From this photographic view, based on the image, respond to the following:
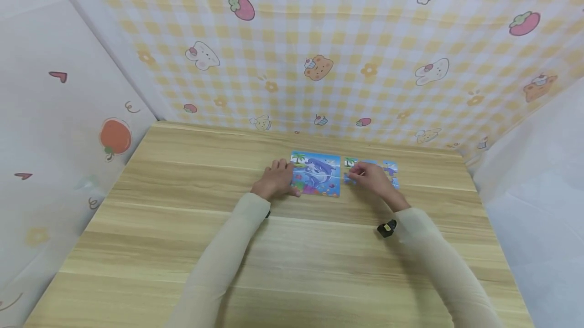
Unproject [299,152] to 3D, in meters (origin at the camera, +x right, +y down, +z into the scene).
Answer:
(0.014, -0.039, 0.651)

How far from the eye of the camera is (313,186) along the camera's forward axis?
584mm

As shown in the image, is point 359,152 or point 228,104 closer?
point 228,104

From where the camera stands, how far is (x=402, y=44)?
42.3 centimetres

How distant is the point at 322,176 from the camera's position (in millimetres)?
602

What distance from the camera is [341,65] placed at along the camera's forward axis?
48.0 cm

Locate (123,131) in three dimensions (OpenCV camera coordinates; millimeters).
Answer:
(-469, -97, 578)

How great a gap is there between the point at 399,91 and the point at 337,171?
27.5cm

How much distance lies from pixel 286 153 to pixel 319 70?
26.9 centimetres

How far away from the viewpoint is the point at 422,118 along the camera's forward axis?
0.59 meters

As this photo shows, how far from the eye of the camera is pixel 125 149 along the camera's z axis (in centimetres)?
58.8

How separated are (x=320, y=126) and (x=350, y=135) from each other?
0.10m

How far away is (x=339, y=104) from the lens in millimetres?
575

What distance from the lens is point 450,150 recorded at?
689mm

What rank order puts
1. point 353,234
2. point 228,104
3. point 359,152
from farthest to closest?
point 359,152 > point 228,104 > point 353,234

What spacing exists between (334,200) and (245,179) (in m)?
0.25

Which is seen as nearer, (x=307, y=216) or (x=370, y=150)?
(x=307, y=216)

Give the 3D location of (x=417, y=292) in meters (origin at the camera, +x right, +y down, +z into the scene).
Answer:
(0.264, 0.307, 0.459)

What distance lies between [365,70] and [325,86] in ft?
0.32

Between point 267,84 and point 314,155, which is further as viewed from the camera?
point 314,155

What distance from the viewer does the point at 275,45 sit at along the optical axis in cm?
43.6

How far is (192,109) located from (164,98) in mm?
76

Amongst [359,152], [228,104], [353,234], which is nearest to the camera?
[353,234]
